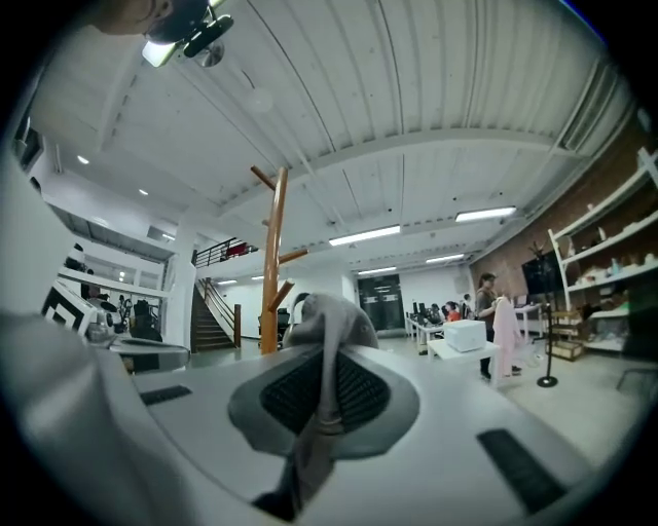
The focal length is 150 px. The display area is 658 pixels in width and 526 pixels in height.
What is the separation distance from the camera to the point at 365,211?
251.5cm

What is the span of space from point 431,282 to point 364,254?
246.5 centimetres

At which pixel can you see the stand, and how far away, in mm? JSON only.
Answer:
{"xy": [273, 267], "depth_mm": 324}

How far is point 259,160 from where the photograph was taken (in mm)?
1450

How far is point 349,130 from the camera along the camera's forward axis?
1.23 metres

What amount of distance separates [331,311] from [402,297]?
208.92 inches

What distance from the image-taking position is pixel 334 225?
290.8 cm

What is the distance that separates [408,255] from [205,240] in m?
6.59

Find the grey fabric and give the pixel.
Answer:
(326,339)

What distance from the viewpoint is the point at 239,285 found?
15.748ft

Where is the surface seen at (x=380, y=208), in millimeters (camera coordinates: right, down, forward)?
(833, -941, 2444)

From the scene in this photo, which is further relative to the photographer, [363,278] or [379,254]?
[363,278]

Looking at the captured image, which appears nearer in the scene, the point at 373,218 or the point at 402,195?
the point at 402,195

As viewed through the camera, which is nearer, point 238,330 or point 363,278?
point 238,330

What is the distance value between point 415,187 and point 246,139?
7.248ft

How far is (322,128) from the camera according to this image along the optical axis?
47.21 inches

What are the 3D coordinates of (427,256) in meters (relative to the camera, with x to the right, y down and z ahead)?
(2.895, -0.240, 4.244)

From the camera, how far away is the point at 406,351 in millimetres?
3396

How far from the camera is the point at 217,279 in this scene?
15.184 ft
